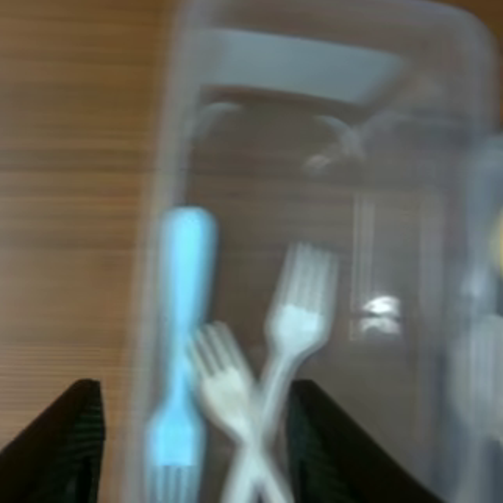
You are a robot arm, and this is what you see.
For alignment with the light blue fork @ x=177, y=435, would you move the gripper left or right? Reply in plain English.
Relative to my fingers, the light blue fork @ x=177, y=435 is on my left.

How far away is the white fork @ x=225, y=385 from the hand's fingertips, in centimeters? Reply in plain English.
The gap between the jaw tips and the white fork @ x=225, y=385 is about 19.2 cm.

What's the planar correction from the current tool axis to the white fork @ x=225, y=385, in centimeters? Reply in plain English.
The alignment correction needed for the white fork @ x=225, y=385 in the gripper's own frame is 1.4 cm right and 13.0 cm down.

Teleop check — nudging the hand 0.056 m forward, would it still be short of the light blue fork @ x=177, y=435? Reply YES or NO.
YES

